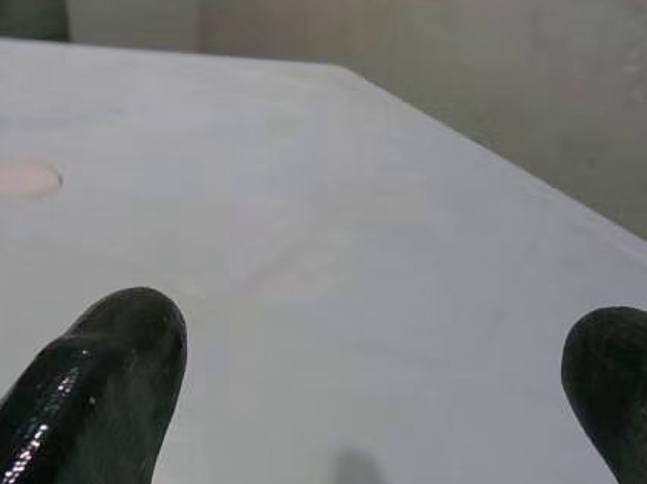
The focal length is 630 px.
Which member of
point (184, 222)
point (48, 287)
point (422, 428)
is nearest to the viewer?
point (422, 428)

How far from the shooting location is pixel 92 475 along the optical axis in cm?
6.6

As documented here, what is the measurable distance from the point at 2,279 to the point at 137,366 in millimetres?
230

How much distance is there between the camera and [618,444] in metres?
0.086

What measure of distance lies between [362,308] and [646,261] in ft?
0.694

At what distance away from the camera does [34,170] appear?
388 millimetres

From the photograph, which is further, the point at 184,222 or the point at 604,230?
the point at 604,230

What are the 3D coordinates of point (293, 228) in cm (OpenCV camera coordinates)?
(-1.7, -0.7, 36.5)

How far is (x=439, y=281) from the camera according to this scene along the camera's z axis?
1.086 feet

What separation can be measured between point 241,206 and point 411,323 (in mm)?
145

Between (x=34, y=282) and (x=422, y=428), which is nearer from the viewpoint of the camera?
(x=422, y=428)

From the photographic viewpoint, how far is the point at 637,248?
41.0 cm

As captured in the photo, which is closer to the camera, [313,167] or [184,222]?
[184,222]

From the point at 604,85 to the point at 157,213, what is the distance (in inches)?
18.04

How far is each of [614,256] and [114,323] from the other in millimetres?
371

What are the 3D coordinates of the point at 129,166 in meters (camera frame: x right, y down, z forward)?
(-0.127, -0.050, 0.415)

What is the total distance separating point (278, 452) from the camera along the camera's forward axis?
8.08 inches

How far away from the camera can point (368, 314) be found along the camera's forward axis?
0.291 m

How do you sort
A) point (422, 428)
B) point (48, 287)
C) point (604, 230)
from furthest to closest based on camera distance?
1. point (604, 230)
2. point (48, 287)
3. point (422, 428)

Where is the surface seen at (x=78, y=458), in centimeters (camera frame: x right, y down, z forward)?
(-2.5, 2.2, 6.3)

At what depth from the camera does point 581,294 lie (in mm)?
338

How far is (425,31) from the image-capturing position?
84.7 centimetres

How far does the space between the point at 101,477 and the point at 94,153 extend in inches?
15.35
